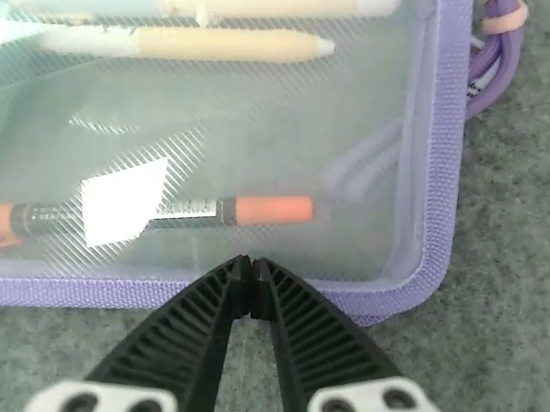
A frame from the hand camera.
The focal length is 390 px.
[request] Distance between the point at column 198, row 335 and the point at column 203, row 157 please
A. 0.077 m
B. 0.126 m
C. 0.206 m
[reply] A
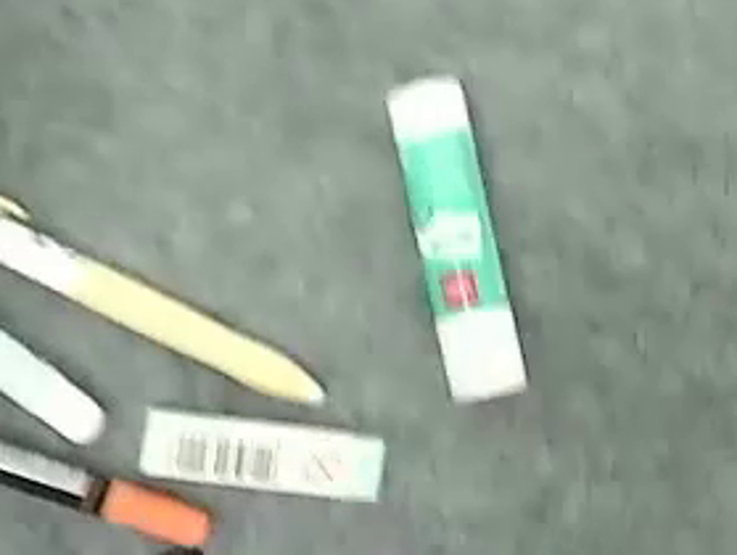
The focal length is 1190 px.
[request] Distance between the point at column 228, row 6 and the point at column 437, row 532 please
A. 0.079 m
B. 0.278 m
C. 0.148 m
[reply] C
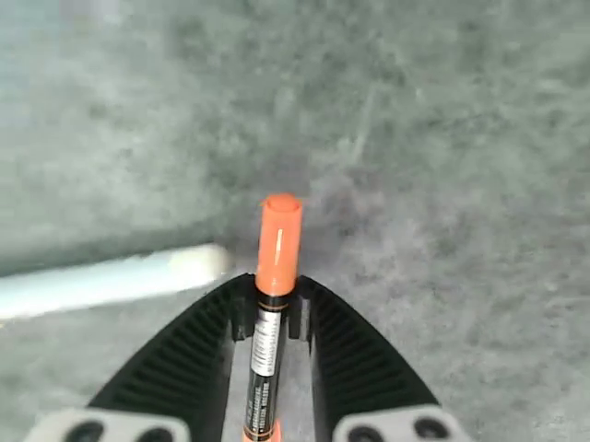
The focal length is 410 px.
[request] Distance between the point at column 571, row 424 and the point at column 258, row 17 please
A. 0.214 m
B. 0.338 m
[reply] A
